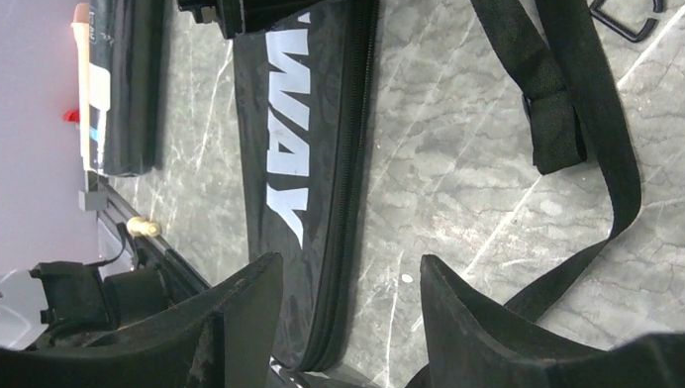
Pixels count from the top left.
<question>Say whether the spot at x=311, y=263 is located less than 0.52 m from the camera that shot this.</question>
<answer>Yes.</answer>
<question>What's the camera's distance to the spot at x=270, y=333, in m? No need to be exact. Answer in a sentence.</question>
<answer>I'd estimate 0.13 m.</answer>
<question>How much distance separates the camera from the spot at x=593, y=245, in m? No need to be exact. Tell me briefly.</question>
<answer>Roughly 0.18 m from the viewpoint.</answer>
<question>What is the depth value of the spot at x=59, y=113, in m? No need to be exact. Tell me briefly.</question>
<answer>Looks like 0.67 m.</answer>
